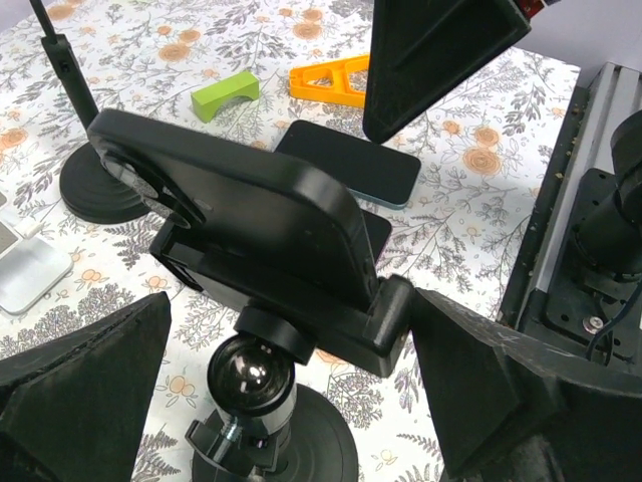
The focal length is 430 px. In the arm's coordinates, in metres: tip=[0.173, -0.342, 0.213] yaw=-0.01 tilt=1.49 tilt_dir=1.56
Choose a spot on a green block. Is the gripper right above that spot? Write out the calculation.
Green block: pixel (241, 85)
Spot straight below the gripper: (288, 299)
Offset right in the picture: about -0.055 m
Offset up in the picture: about 0.358 m
Picture right, in the arm's axes = (cos(yaw), sin(yaw)) = (cos(-0.01), sin(-0.01)) = (1.000, -0.010)
Picture up, in the arm's axes = (-sin(yaw), cos(yaw)) = (0.010, 1.000)
Move = offset right * picture right + offset up * picture up = -0.055 * (1.000, -0.010) + 0.358 * (0.010, 1.000) = (-0.051, 0.359) m
Goal = tip + move = (0.173, -0.342) + (-0.051, 0.359) = (0.122, 0.017) m
Length of the move = sqrt((-0.051)^2 + 0.359^2) = 0.363 m
Lined up (within 0.02 m)? 0.363 >= 0.02, so no
